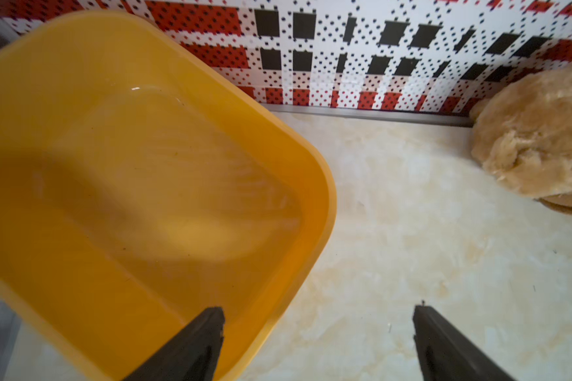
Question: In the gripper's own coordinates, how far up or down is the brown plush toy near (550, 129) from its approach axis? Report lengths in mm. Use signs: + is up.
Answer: 54

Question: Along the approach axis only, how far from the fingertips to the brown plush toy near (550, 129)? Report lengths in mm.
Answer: 106

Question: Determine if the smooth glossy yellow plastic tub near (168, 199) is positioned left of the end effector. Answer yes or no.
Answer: yes

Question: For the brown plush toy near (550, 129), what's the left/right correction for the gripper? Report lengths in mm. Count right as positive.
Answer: 177

